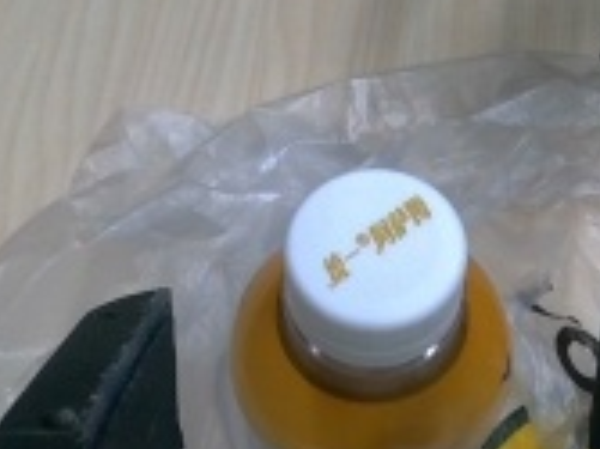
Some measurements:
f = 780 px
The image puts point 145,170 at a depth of 31.0 cm.
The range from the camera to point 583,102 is 29.5 cm.
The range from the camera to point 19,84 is 36.4 cm.
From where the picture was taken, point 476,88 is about 32.0 cm away.
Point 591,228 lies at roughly 30.1 cm from the camera.
